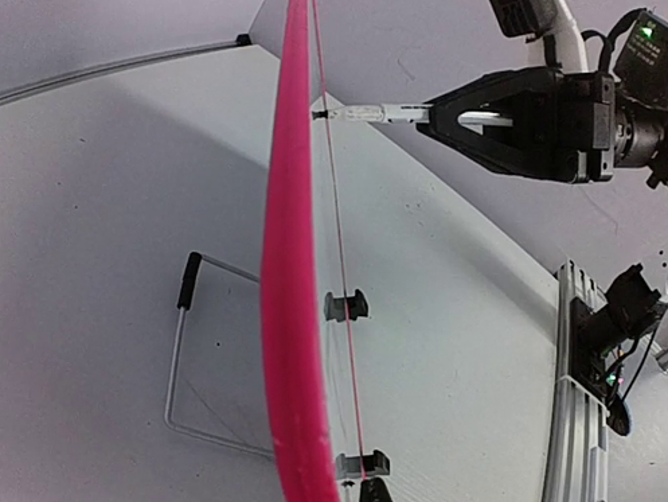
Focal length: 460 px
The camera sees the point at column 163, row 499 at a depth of 248 millimetres.
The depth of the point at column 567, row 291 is 708 millimetres.
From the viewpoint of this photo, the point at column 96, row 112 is 462 millimetres away.
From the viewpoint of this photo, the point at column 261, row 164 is 542 millimetres away.
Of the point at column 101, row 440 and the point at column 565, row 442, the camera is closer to the point at column 101, row 440.
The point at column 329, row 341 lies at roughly 409 millimetres from the camera.
